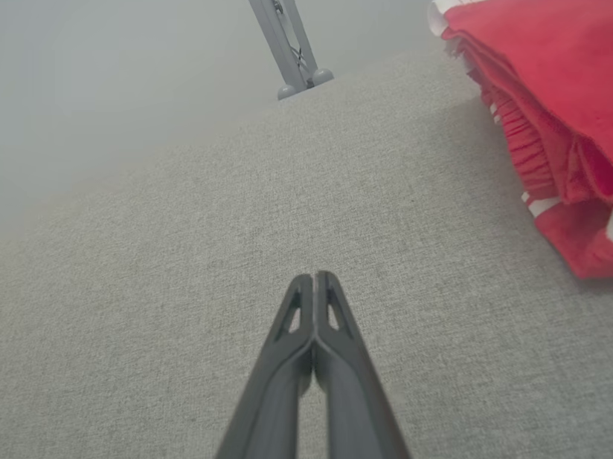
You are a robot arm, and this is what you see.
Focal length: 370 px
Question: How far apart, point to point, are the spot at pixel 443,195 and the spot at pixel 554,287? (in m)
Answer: Approximately 0.076 m.

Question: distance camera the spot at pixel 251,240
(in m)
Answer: Somewhere near 0.240 m.

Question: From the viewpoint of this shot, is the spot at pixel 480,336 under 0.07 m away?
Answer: No

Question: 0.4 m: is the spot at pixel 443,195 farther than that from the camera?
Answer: No

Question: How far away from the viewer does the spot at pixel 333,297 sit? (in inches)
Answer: Around 3.7 in.

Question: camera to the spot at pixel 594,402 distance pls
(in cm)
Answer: I'd say 12.6 cm.

